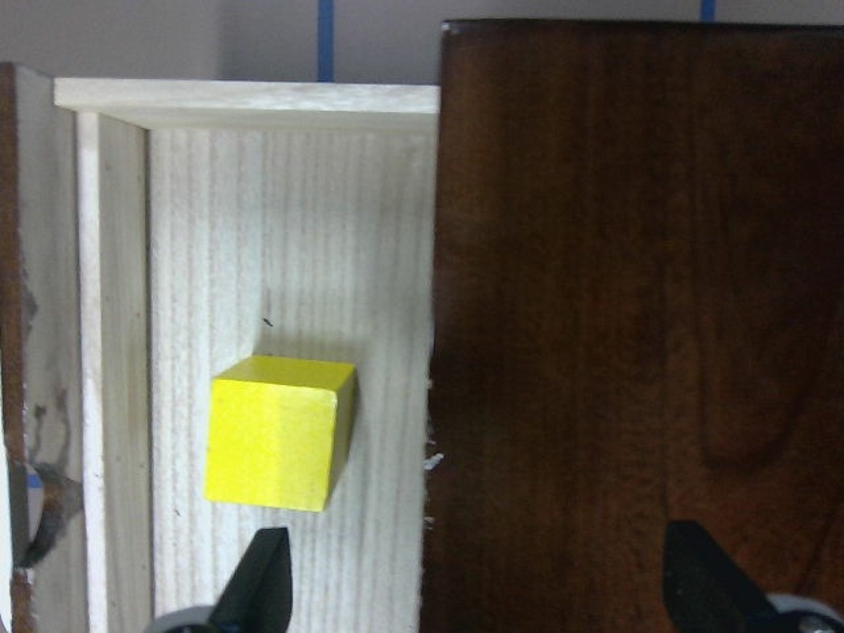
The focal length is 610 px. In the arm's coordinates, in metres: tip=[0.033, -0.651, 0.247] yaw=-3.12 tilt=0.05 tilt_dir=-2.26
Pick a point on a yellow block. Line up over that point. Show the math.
Yellow block: at (280, 431)
Going straight down, the gripper lands at: (460, 483)
Error right in the image ≈ -0.068 m
Error up in the image ≈ 0.008 m
Image right, in the arm's axes = (cos(yaw), sin(yaw)) = (cos(-3.12), sin(-3.12)) = (-1.000, -0.022)
Image up, in the arm's axes = (-sin(yaw), cos(yaw)) = (0.022, -1.000)
Move = error right × image right + error up × image up = -0.068 × (-1.000, -0.022) + 0.008 × (0.022, -1.000) = (0.068, -0.007) m
Target = tip + move = (0.033, -0.651) + (0.068, -0.007) = (0.101, -0.658) m
Length of the move = √(0.068² + (-0.007)²) = 0.068 m
Lined up before the move (within 0.02 m)? 0.068 ≥ 0.02, so no
